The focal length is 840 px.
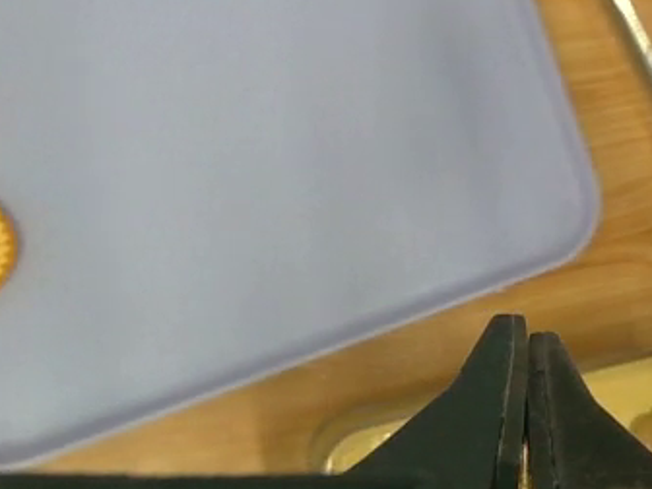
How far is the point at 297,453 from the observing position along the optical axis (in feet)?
1.275

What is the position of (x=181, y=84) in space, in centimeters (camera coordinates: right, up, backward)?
(-6.1, 7.1, -39.3)

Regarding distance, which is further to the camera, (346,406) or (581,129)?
(581,129)

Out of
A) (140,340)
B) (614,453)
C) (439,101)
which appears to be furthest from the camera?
(439,101)

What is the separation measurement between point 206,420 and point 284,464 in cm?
3.9

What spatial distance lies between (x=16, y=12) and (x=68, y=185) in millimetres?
76

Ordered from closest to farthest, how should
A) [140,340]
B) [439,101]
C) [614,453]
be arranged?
[614,453] → [140,340] → [439,101]

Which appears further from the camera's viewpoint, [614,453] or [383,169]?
[383,169]

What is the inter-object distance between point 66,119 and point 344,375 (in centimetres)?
16.1

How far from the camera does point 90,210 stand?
1.262ft

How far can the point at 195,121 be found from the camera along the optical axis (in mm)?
393

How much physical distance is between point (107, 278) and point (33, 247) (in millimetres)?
31

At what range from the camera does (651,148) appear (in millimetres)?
421

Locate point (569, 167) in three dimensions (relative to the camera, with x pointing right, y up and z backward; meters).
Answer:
(0.123, 0.039, -0.413)

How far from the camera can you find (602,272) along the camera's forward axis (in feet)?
1.351

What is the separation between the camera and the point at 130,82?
39.1cm

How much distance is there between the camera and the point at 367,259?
398mm

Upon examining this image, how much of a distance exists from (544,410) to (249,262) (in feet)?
0.981

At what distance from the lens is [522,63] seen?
1.360 ft

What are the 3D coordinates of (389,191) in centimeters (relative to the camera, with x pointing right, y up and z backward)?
(3.1, 2.5, -40.1)

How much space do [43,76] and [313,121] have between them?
0.367 ft

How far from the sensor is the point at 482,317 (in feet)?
1.322

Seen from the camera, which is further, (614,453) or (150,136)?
(150,136)
